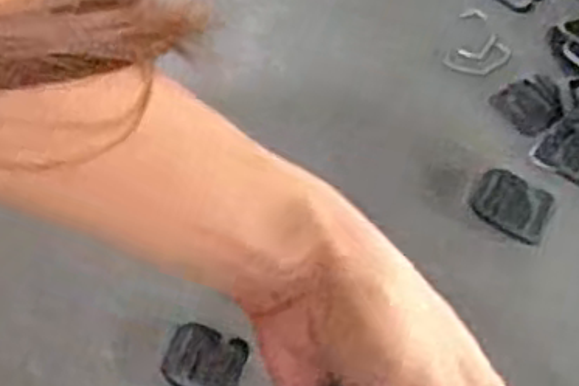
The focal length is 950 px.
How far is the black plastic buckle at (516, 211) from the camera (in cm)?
45.7
